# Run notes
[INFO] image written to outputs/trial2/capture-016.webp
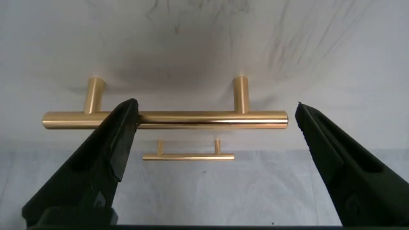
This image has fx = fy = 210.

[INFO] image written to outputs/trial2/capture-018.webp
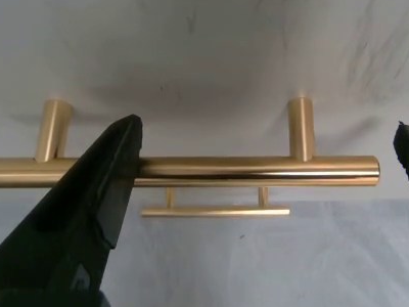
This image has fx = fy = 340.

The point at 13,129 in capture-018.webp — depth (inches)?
Roughly 7.2 in from the viewpoint.
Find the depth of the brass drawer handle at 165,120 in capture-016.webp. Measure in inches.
I'd say 5.4 in.
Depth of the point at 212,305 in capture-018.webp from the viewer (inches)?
Around 19.8 in.
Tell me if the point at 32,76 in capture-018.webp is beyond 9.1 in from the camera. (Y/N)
N.
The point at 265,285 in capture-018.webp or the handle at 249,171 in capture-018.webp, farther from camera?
I think the point at 265,285 in capture-018.webp.
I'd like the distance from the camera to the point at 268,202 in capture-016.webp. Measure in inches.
Somewhere near 19.5 in.
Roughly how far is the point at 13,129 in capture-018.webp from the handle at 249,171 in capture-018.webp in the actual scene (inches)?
5.0 in or so.
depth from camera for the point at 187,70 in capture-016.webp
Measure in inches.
It's about 6.0 in away.
